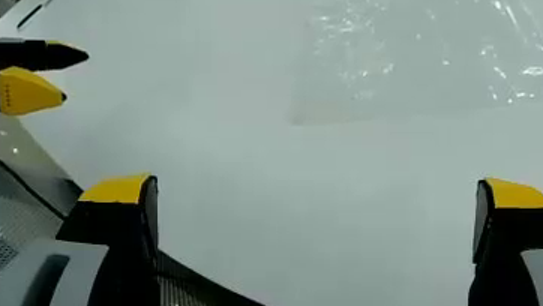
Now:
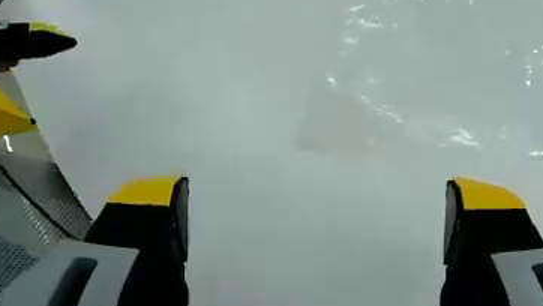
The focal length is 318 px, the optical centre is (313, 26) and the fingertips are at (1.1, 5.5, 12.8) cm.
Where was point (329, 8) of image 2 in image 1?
[297, 21]
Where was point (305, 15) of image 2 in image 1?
[280, 27]
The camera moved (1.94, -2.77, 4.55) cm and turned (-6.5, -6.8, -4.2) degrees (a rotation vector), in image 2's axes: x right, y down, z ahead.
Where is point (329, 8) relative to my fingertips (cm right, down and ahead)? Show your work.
Match in image 1: (297, 21)
Lens distortion: small
Without the rotation = (297, 21) rotated by (6.5, 6.8, 4.2) degrees = (337, -15)
Shift in y = -15 - 8 = -23 px
Pixels from centre = -15 - 26 = -41 px
Depth = (focal length * move down - pixels from centre * move ahead) / shift = (318 * (-2.77) - (-41) * 4.55) / (-23) = (-880.86 - (-186.55)) / (-23) = -694.31 / (-23) = 30.2 cm
Right of the camera = (x - centre x) * depth / focal length = (329 - 313) * 30.2 / 318 = 1.5 cm
Down from the camera = (y - centre y) * depth / focal length = (8 - 26) * 30.2 / 318 = -1.7 cm
Offset = (right, down, depth) - fingertips = (1.5, -1.7, 30.2) - (1.1, 5.5, 12.8) = (0.4, -7.2, 17.4) cm
Would the fingertips close on that exact spot? no
